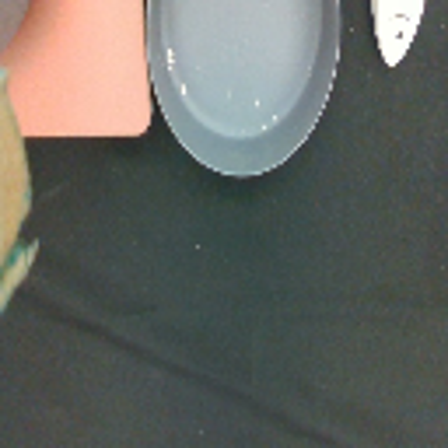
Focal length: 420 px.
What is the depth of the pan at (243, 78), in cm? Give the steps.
Physical span ≈ 11.6 cm
Opposite edges: (155, 89), (330, 89)
Span in pixels = 330 - 155 = 175 px
Distance from the camera = focal length × physical span / span in pixels = 420 × 11.6 / 175 = 27.8 cm
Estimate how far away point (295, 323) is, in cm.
36.3
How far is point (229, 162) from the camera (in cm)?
29.8
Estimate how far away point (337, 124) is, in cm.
30.9
